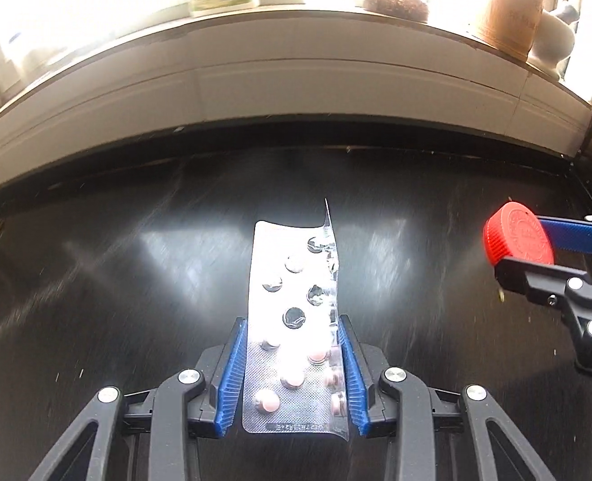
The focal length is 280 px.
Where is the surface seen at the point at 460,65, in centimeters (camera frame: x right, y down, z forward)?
(20.8, -22.3, 24.9)

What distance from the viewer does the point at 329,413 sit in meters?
0.10

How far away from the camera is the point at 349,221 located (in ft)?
0.87

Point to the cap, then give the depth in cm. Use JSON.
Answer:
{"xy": [517, 240], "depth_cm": 11.4}

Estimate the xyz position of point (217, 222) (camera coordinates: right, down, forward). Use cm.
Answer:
(-7.7, -1.8, 26.3)

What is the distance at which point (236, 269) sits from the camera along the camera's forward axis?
23.3cm

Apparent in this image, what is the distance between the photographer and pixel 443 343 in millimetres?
191

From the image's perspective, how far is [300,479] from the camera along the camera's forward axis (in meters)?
0.13

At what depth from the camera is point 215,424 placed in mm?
62

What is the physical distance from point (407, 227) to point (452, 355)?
132 mm

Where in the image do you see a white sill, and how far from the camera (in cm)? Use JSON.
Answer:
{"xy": [288, 81], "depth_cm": 27.9}

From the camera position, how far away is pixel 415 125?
315mm

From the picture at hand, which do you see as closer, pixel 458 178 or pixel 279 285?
pixel 279 285

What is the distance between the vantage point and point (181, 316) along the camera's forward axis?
0.673 ft

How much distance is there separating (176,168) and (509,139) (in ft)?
1.66

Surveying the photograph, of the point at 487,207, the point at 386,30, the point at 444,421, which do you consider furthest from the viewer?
the point at 487,207

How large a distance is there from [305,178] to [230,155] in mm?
104

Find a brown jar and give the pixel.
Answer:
(508,13)

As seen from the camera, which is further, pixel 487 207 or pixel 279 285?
pixel 487 207

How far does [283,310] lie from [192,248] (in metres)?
0.15
